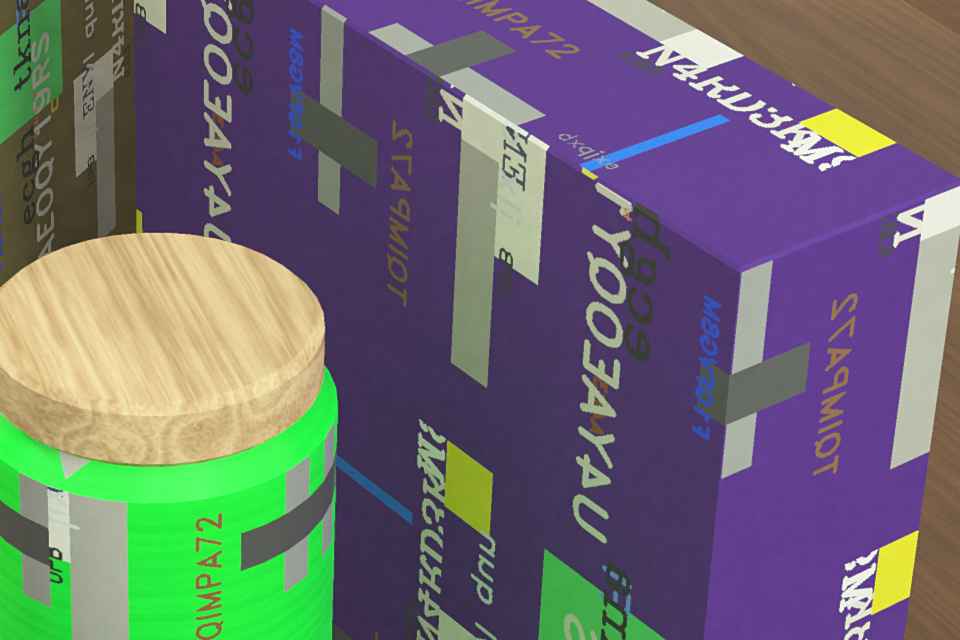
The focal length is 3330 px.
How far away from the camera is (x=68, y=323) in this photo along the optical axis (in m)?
0.650

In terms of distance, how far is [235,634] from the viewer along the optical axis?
656 mm

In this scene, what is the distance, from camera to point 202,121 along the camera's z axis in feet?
2.525

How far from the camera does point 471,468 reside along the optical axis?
724 mm

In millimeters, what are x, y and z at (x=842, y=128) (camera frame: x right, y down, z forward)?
(74, -39, 678)

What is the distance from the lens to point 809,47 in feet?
3.553

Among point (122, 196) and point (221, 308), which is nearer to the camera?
point (221, 308)

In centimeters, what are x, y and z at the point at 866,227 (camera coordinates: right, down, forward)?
(7.5, -1.8, 64.7)

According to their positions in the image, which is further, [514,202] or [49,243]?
[49,243]

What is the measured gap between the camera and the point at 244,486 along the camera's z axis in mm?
639

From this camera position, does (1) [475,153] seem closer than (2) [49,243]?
Yes

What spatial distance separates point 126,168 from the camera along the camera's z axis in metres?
0.946

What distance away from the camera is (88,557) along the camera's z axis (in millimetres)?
642

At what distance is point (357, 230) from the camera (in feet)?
2.398

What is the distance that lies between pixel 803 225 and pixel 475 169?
0.078 meters

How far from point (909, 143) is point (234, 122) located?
1.086 ft

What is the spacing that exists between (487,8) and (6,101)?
0.196 metres

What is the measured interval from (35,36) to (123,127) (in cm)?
6.8

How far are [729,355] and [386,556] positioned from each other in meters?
0.150

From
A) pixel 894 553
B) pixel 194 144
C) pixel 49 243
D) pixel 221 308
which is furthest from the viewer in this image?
pixel 49 243

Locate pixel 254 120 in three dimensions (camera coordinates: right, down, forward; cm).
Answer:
(-5.1, -4.5, 75.1)

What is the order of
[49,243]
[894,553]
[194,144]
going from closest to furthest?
[894,553] → [194,144] → [49,243]

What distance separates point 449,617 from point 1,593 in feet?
0.408
